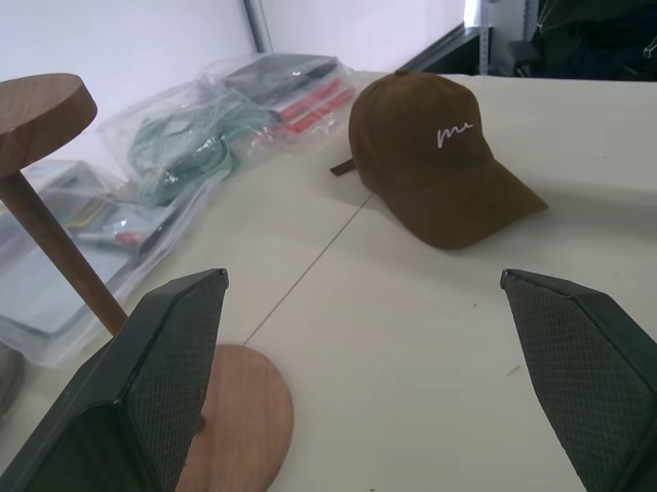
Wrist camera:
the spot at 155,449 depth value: 2.5 in
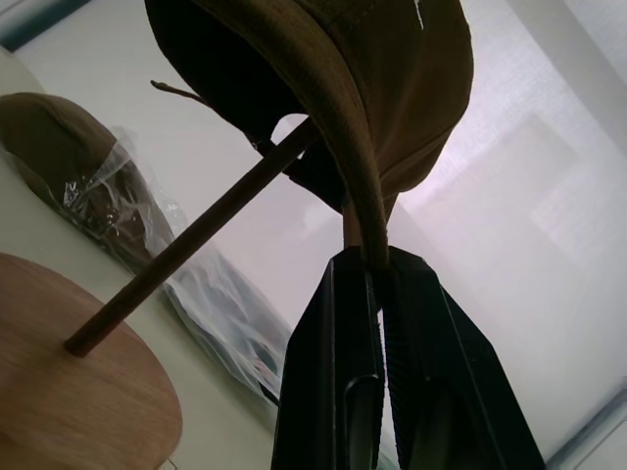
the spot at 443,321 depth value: 2.7 in
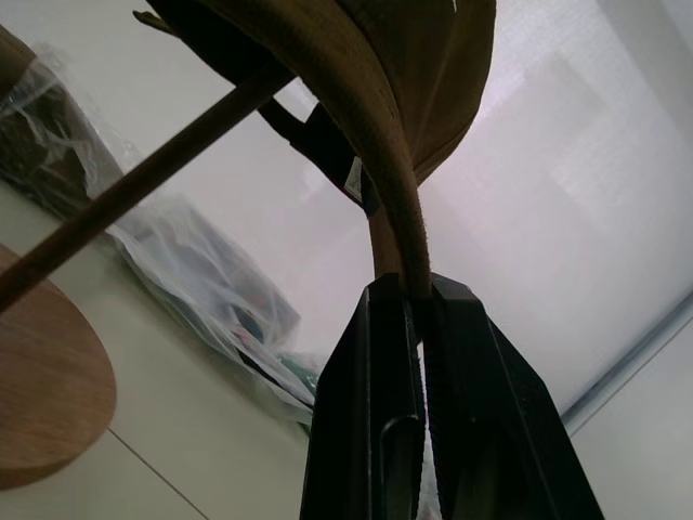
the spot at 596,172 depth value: 29.5 in
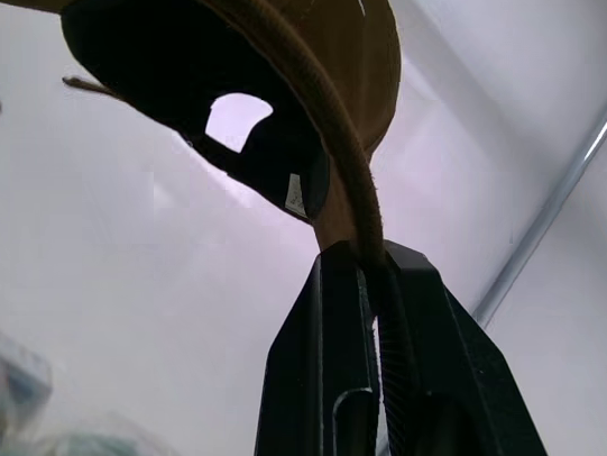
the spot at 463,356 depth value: 2.6 in
